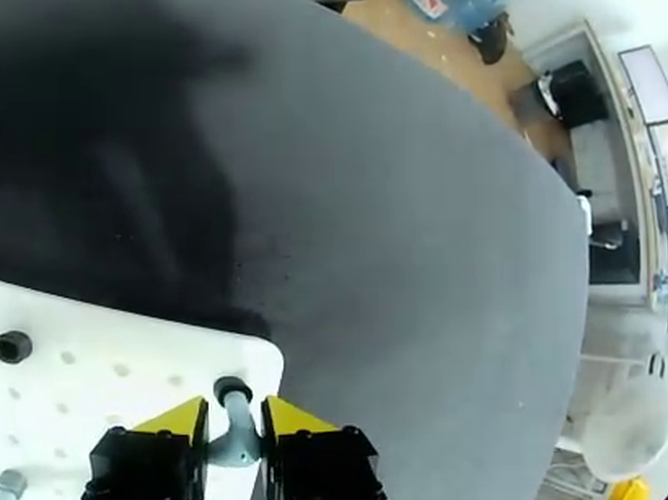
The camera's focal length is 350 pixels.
Q: From where this photo was taken, how far away is the earbud located at (228, 407)? Use a full sentence.
A: Seen from the camera, the earbud located at (228, 407) lies at a depth of 91 mm.
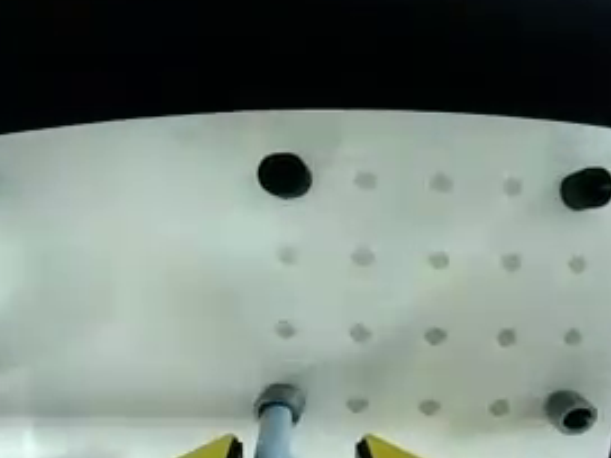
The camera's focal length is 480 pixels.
Q: From where this photo was taken, how far away is the spot at pixel (580, 171)? Use a full sentence.
A: Seen from the camera, the spot at pixel (580, 171) lies at a depth of 109 mm.
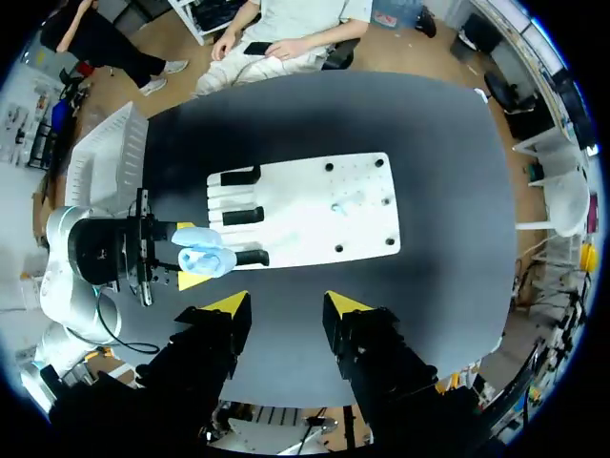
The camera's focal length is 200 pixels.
Q: From where this photo was taken, how far away is the case located at (204, 259)? Use a full sentence.
A: Seen from the camera, the case located at (204, 259) lies at a depth of 154 mm.
